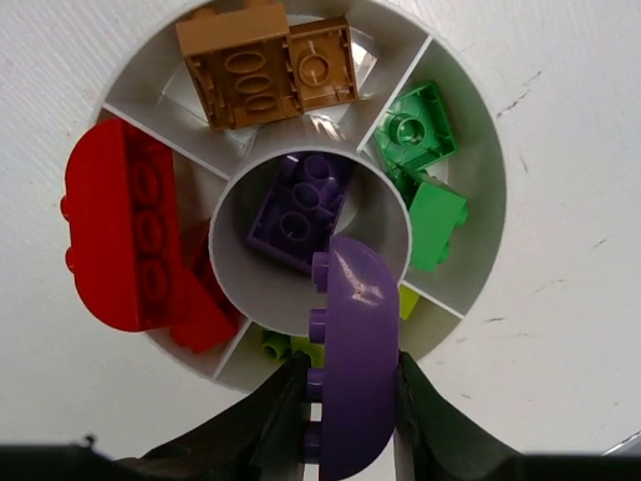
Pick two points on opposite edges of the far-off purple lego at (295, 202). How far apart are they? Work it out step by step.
True size ≈ 2.8 cm
Edges: (268, 189), (336, 221)
Size in the image = √((336 − 268)² + (221 − 189)²) = 75 px
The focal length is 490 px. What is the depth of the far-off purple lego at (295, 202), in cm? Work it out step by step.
Depth = focal length × true size ÷ size in the image = 490 × 2.8 ÷ 75 = 18.3 cm
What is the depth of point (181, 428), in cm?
31.1
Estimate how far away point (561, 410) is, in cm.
36.0
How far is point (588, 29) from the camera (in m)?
0.248
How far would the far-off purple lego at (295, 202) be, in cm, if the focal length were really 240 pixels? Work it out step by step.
Depth = focal length × true size ÷ size in the image = 240 × 2.8 ÷ 75 = 9.0 cm
